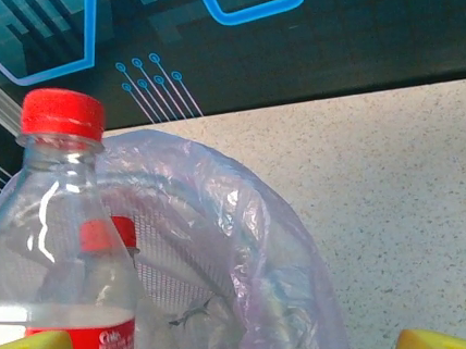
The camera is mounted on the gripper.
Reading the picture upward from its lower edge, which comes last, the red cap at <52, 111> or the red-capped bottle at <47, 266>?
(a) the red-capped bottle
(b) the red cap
b
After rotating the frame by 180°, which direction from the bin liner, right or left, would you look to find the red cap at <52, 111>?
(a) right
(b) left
a
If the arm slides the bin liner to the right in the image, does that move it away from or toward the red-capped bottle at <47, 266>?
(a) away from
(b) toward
a
